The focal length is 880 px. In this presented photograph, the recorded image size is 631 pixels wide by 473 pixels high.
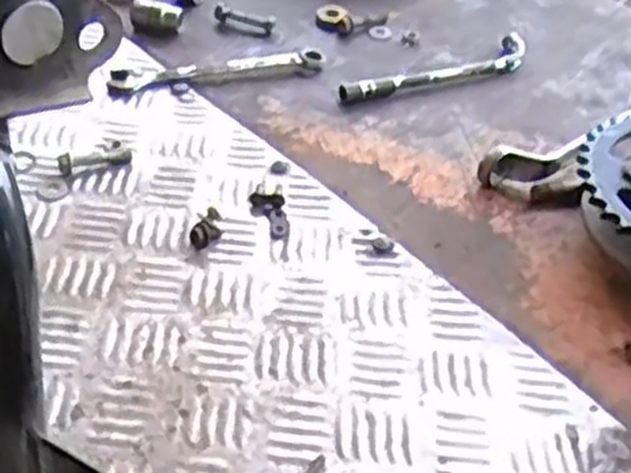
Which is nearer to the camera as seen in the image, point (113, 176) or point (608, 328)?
point (608, 328)

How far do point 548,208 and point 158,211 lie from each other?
0.25m

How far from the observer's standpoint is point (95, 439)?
1.402 ft

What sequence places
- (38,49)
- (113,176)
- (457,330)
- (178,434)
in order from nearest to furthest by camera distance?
(38,49)
(178,434)
(457,330)
(113,176)

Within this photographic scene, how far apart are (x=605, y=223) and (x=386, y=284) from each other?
0.13 metres

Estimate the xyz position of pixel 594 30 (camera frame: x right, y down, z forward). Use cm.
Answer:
(23.6, -17.4, 74.7)

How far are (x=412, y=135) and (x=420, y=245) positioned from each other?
11.0 centimetres

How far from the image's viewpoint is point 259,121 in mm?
615

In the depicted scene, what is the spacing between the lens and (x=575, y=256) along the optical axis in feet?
1.78

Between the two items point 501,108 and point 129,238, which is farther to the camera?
point 501,108

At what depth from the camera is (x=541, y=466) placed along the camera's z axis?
17.22 inches

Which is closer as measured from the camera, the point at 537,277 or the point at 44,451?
the point at 44,451

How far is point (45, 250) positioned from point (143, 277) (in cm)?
6.1

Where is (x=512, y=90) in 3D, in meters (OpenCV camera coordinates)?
(0.150, -0.111, 0.675)

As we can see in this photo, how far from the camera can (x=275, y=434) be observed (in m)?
0.44

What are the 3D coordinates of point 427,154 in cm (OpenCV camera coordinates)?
(7.7, -5.7, 60.8)

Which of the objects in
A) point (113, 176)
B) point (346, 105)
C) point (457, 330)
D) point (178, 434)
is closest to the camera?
point (178, 434)

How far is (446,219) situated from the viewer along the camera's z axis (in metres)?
0.56

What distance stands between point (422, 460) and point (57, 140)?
1.043ft

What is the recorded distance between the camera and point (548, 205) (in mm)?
576

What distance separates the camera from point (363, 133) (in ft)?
2.02

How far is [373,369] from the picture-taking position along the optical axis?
472 mm

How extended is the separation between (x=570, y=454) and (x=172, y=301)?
0.739ft
